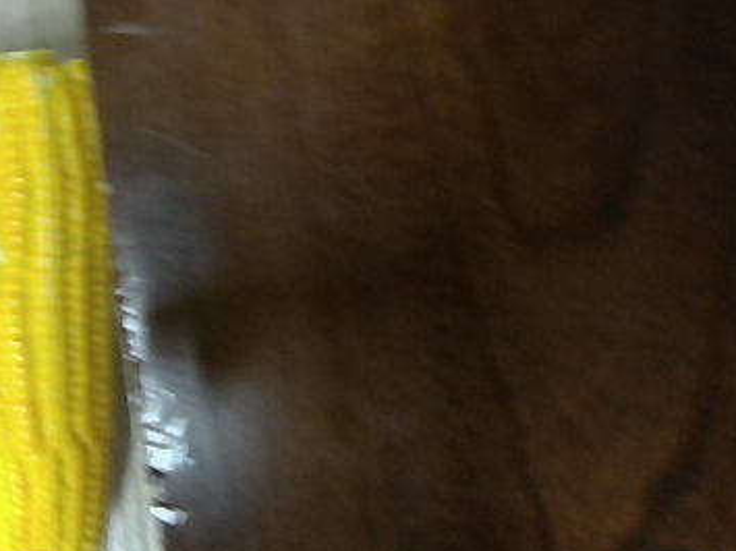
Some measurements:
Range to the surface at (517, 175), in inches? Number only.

8.5

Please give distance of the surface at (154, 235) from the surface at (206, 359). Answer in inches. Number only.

1.2

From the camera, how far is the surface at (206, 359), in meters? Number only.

0.216

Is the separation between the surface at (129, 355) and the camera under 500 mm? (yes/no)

yes

